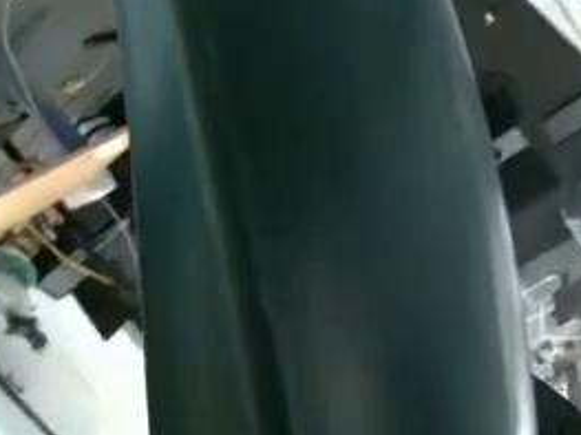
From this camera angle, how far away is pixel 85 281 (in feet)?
13.193

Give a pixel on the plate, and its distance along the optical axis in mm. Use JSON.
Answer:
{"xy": [314, 186], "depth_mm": 58}

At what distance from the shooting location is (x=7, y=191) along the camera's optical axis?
2.832 meters

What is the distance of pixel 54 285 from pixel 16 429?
0.785m

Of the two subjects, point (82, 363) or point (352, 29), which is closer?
point (352, 29)

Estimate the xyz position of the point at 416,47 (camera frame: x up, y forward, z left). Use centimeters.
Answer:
(1.4, 6.0, -1.1)

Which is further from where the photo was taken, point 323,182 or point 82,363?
point 82,363

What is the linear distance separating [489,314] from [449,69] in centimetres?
2.1

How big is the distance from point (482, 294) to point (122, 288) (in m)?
4.168

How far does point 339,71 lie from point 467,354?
2.5 cm

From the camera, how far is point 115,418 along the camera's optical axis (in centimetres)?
410.9

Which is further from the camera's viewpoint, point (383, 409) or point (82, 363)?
point (82, 363)

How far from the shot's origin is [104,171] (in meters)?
3.915

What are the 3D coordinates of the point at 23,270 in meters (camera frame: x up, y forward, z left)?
(-0.258, 3.631, 1.288)

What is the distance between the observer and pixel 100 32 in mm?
4095

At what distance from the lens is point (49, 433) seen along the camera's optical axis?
399.0cm

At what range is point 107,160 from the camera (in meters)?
3.651

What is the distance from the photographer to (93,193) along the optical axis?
13.530 ft
